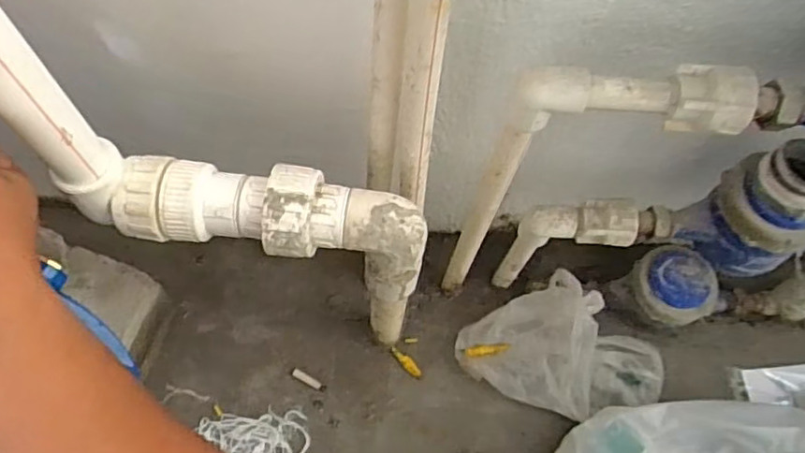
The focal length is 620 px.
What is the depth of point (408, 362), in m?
0.663
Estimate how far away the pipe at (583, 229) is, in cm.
61.8
